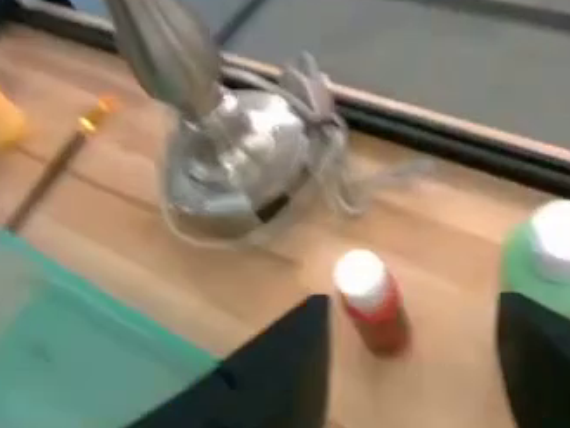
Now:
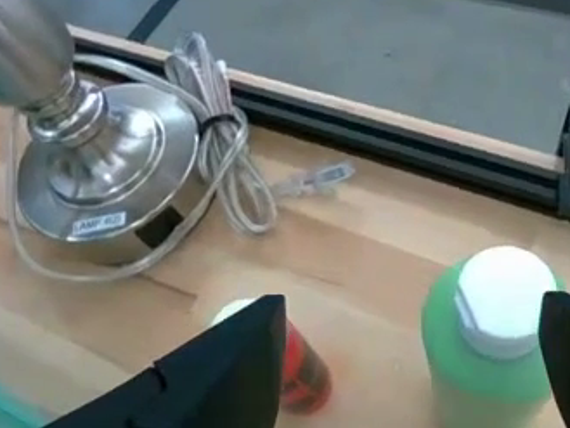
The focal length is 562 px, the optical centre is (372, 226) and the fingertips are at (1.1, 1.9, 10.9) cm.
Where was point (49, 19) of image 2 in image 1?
[206, 38]
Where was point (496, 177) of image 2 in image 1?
[553, 176]
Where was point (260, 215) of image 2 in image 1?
[355, 201]
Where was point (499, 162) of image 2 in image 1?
[557, 163]
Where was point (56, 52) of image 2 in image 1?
[210, 64]
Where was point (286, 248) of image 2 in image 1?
[376, 228]
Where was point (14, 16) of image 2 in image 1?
[188, 35]
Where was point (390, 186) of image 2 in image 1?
[463, 181]
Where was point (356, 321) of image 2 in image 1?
[433, 288]
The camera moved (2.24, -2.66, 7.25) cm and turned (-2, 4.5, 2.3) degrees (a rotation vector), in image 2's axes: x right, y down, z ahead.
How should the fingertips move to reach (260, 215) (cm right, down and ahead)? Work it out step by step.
Same point in image 1: (355, 201)
Lens distortion: small
Without the rotation = (355, 201) rotated by (2, -4.5, -2.3) degrees = (309, 183)
Parallax in x = 309 − 260 = 49 px
Pixels from centre = 309 − 372 = -63 px
Depth = (focal length × move right − pixels from centre × move ahead) / parallax = (562 × 2.24 − (-63) × 7.25) / 49 = (1258.88 − (-456.75)) / 49 = 1715.63 / 49 = 35.0 cm
Right of the camera = (x − centre x) × depth / focal length = (260 − 372) × 35.0 / 562 = -7.0 cm
Down from the camera = (y − centre y) × depth / focal length = (215 − 226) × 35.0 / 562 = -0.7 cm
Offset = (right, down, depth) − fingertips = (-7.0, -0.7, 35.0) − (1.1, 1.9, 10.9) = (-8.1, -2.6, 24.1) cm
Is that point where the fingertips would close? no
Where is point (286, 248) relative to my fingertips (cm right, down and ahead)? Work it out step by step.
Same point in image 1: (376, 228)
Lens distortion: small
Without the rotation = (376, 228) rotated by (2, -4.5, -2.3) degrees = (331, 209)
Parallax in x = 331 − 286 = 45 px
Pixels from centre = 331 − 372 = -41 px
Depth = (focal length × move right − pixels from centre × move ahead) / parallax = (562 × 2.24 − (-41) × 7.25) / 45 = (1258.88 − (-297.25)) / 45 = 1556.13 / 45 = 34.6 cm
Right of the camera = (x − centre x) × depth / focal length = (286 − 372) × 34.6 / 562 = -5.3 cm
Down from the camera = (y − centre y) × depth / focal length = (248 − 226) × 34.6 / 562 = 1.4 cm
Offset = (right, down, depth) − fingertips = (-5.3, 1.4, 34.6) − (1.1, 1.9, 10.9) = (-6.4, -0.5, 23.7) cm
Is that point where the fingertips would close? no
